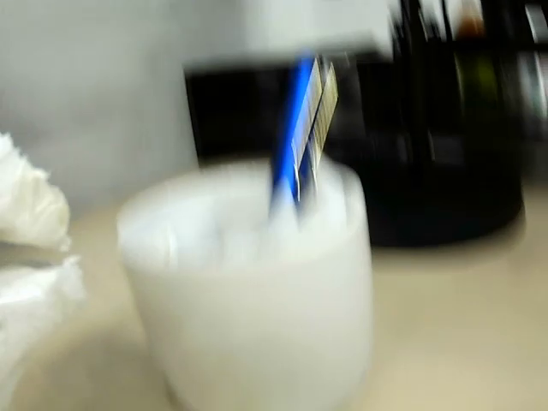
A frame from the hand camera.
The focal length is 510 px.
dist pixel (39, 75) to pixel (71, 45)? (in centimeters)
2.4
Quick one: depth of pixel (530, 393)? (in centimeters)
8.5
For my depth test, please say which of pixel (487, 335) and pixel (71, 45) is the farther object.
pixel (71, 45)
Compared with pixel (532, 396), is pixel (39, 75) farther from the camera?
Yep.
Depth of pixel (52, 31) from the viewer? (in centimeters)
20.7
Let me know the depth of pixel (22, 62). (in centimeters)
19.7
